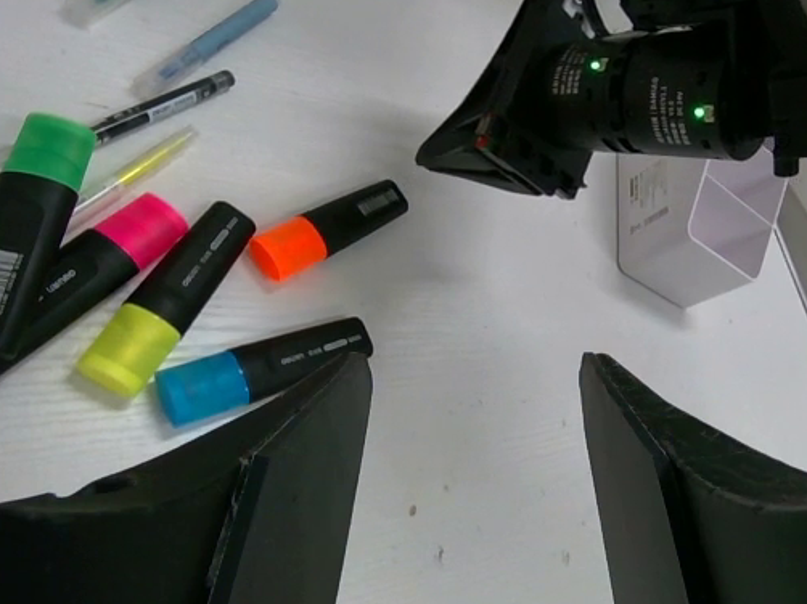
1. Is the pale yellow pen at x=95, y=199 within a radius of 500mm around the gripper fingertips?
yes
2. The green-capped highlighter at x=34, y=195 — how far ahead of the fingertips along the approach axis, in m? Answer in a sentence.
The approach depth from the fingertips to the green-capped highlighter at x=34, y=195 is about 0.104m.
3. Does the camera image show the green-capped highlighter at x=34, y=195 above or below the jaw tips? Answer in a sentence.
The green-capped highlighter at x=34, y=195 appears above the jaw tips in the camera image.
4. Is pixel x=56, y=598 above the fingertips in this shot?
No.
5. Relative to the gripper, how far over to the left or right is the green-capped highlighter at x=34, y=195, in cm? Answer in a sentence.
Centering the tool tip on the green-capped highlighter at x=34, y=195 calls for a sideways translation of 17.6cm left.
